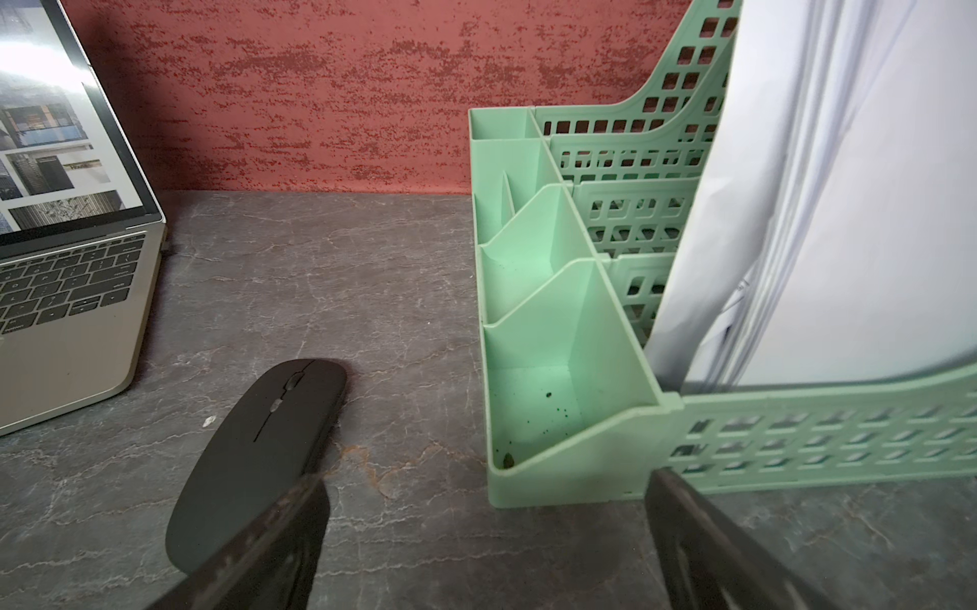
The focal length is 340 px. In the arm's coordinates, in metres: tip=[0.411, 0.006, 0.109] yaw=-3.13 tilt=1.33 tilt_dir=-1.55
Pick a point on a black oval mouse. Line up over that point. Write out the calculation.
Black oval mouse: pixel (258, 427)
Spot straight below the gripper: (490, 585)
Offset right in the picture: about -0.134 m
Offset up in the picture: about 0.066 m
Picture right, in the arm's axes = (cos(yaw), sin(yaw)) = (cos(-3.13), sin(-3.13)) = (-1.000, -0.012)
Picture up, in the arm's axes = (-sin(yaw), cos(yaw)) = (0.012, -1.000)
Move = offset right * picture right + offset up * picture up = -0.134 * (-1.000, -0.012) + 0.066 * (0.012, -1.000) = (0.135, -0.064) m
Goal = tip + move = (0.411, 0.006) + (0.135, -0.064) = (0.546, -0.058) m
Distance to move = sqrt(0.135^2 + (-0.064)^2) = 0.149 m
Lined up before the move (within 0.02 m)? 0.149 >= 0.02, so no
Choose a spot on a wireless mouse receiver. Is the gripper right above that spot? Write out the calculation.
Wireless mouse receiver: pixel (166, 245)
Spot straight below the gripper: (490, 585)
Offset right in the picture: about -0.325 m
Offset up in the picture: about 0.252 m
Picture right, in the arm's axes = (cos(yaw), sin(yaw)) = (cos(-3.13), sin(-3.13)) = (-1.000, -0.012)
Picture up, in the arm's axes = (-sin(yaw), cos(yaw)) = (0.012, -1.000)
Move = offset right * picture right + offset up * picture up = -0.325 * (-1.000, -0.012) + 0.252 * (0.012, -1.000) = (0.328, -0.248) m
Goal = tip + move = (0.411, 0.006) + (0.328, -0.248) = (0.739, -0.242) m
Distance to move = sqrt(0.328^2 + (-0.248)^2) = 0.411 m
Lined up (within 0.02 m)? 0.411 >= 0.02, so no
